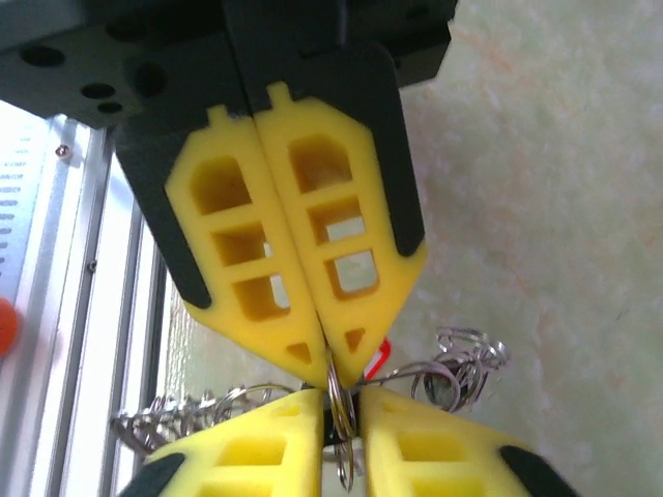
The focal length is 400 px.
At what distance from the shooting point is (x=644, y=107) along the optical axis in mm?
373

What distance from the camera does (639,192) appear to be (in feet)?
1.118

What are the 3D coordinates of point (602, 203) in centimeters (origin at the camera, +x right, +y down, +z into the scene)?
(22.4, -3.8, 33.4)

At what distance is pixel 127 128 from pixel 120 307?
24.0 cm

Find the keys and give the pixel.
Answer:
[380, 353]

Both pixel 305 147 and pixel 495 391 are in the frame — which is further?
pixel 495 391

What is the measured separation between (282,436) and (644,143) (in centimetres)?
42.8

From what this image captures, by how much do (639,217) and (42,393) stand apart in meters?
0.462

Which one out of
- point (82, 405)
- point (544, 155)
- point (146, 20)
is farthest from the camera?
point (544, 155)

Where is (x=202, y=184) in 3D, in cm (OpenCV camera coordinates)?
(-2.5, -1.2, 7.7)

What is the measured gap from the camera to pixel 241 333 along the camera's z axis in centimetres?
8.5

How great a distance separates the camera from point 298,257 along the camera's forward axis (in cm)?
8.0

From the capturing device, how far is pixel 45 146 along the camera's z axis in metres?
0.310

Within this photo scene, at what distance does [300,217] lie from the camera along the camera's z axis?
77 mm

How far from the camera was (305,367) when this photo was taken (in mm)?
88

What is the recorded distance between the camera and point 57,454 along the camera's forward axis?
24.4 cm

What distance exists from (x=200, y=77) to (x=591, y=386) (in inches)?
12.67
